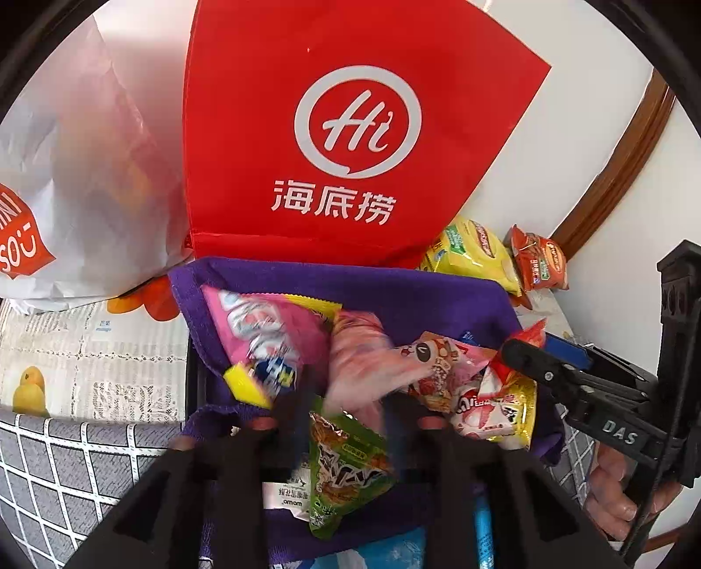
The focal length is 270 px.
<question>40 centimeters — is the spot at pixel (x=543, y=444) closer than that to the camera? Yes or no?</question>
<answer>Yes</answer>
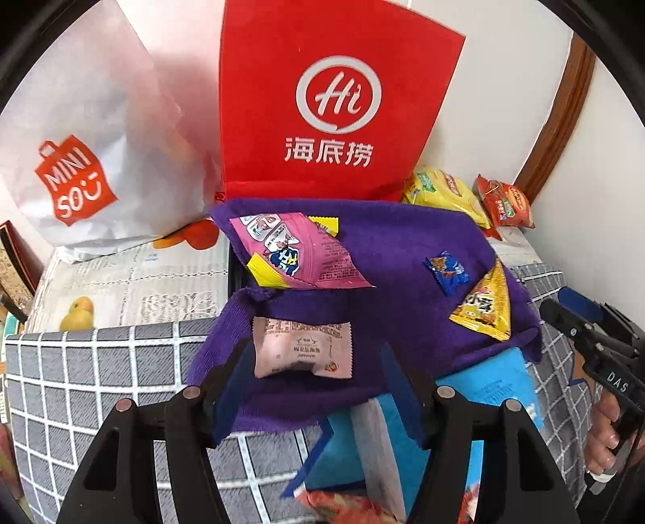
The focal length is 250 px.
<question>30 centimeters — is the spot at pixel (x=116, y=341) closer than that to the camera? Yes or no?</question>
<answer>Yes</answer>
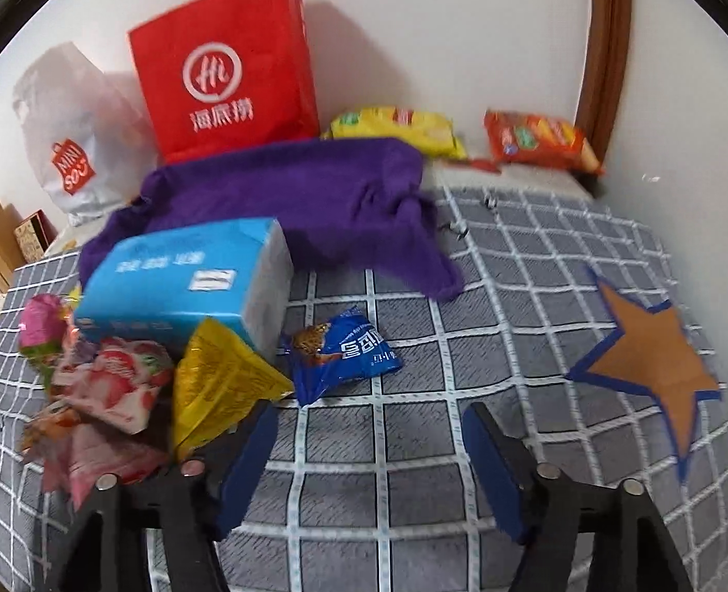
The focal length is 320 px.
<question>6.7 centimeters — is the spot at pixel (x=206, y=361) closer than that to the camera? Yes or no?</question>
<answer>No</answer>
